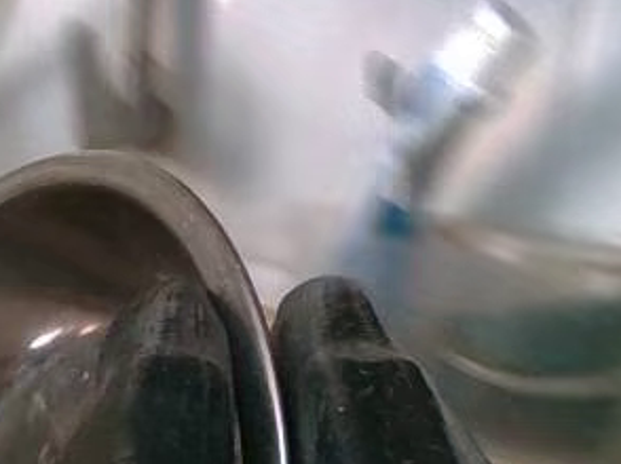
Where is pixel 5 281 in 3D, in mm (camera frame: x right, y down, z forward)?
(-62, 10, 166)

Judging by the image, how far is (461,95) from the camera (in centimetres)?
36.1

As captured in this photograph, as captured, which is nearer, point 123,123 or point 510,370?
point 510,370

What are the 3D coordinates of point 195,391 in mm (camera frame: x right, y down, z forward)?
(-10, 13, 71)

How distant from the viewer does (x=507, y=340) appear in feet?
1.113

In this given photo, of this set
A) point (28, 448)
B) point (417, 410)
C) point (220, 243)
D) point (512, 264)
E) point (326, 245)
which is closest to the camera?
point (417, 410)

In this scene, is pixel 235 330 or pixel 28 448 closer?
pixel 235 330

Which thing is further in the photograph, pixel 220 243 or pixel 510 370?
pixel 510 370

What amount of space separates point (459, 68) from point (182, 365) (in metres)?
0.305

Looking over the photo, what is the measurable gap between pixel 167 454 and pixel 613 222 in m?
0.399

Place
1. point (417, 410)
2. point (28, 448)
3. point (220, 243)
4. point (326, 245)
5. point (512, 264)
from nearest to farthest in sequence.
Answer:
point (417, 410) < point (220, 243) < point (28, 448) < point (512, 264) < point (326, 245)

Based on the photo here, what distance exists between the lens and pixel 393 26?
1.435ft

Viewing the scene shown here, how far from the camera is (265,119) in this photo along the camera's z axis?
1.518ft

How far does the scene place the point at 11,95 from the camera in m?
0.493

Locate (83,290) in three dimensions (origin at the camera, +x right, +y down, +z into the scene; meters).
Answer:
(-0.044, 0.011, 0.162)

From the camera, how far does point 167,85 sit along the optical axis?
1.537 ft

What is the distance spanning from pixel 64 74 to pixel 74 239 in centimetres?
35.8

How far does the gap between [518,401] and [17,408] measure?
22.0 cm

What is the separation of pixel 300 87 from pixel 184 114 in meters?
0.067

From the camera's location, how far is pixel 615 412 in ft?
1.113

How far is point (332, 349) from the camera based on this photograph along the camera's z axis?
7.9 centimetres

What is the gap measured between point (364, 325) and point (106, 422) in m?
0.029

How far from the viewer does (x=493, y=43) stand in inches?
13.84
